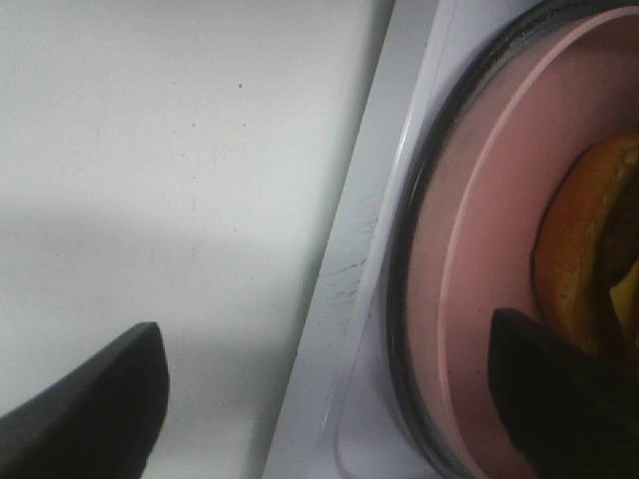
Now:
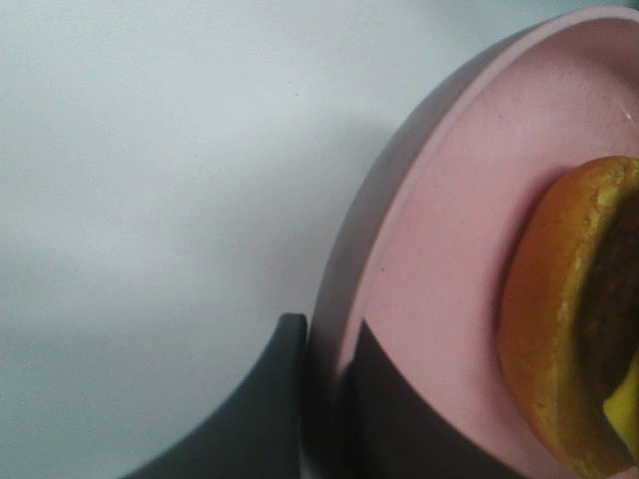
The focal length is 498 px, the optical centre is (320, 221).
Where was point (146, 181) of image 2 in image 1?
out of view
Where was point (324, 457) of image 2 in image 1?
moved
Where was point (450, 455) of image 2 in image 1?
on the gripper
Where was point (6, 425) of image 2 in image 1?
out of view
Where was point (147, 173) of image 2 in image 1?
out of view
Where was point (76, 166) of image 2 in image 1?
out of view
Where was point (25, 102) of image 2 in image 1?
out of view
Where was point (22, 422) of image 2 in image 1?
out of view
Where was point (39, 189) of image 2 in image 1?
out of view
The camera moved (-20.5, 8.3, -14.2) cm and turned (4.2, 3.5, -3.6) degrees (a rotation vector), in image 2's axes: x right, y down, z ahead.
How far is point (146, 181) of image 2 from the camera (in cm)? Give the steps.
Match in image 1: out of view, so can't triangulate
Depth by eye ≈ 19.3 cm
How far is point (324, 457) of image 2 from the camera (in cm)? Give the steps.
Match in image 1: it moved, so can't triangulate
Depth by eye ≈ 9.5 cm
